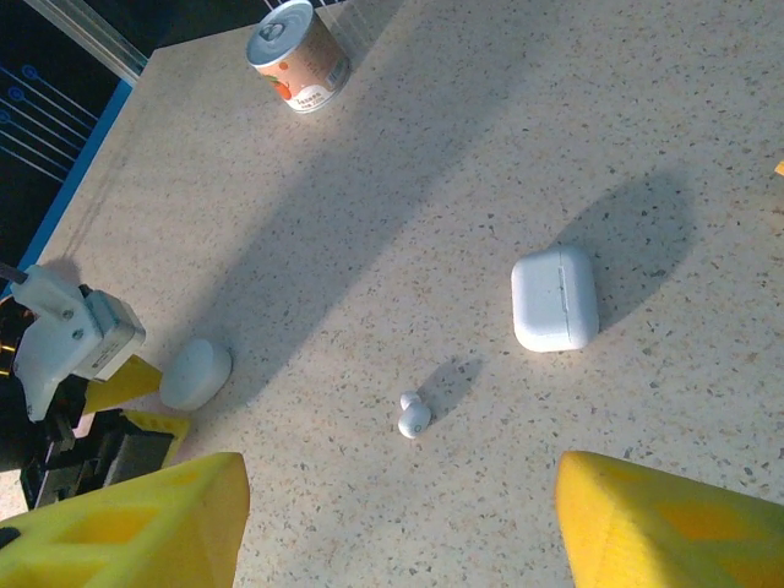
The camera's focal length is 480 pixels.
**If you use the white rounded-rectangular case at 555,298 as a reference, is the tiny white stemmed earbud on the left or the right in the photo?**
Left.

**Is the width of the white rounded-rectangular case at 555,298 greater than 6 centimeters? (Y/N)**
N.

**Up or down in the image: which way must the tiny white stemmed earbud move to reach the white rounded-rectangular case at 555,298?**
Up.

